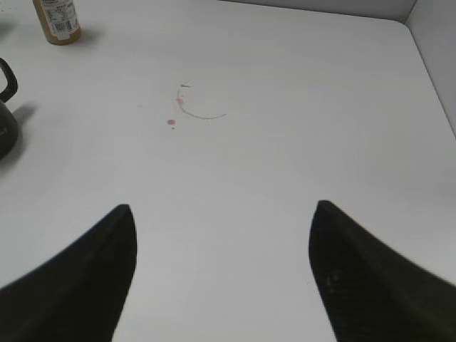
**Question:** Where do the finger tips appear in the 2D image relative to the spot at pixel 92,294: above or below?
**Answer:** The finger tips appear above the spot at pixel 92,294 in the 2D image.

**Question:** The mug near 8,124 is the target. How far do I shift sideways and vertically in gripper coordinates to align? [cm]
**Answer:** In the tool frame, pointing the fingers straight at the mug near 8,124 calls for a shift of 22.8 centimetres to the left and 5.1 centimetres down.

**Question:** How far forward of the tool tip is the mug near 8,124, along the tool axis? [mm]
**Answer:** The mug near 8,124: 267 millimetres.

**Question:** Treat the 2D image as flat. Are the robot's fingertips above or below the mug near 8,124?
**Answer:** The robot's fingertips appear below the mug near 8,124 in the 2D image.

